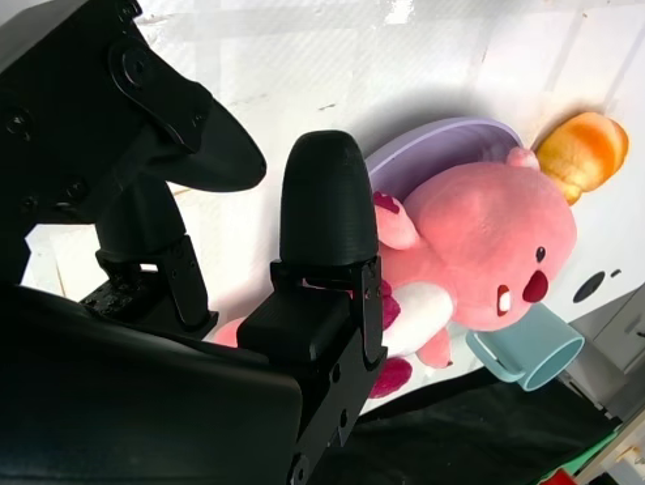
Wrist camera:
Along the camera's viewing axis, the surface at <428, 334> is 312 millimetres out.
For the surface at <460, 64> versus the surface at <601, 356>, the deeper object is the surface at <601, 356>.
Given the surface at <596, 378> and the surface at <607, 416>, the farther one from the lens is the surface at <596, 378>.
Going straight from the surface at <607, 416> to the surface at <460, 64> covers 1093 millimetres.
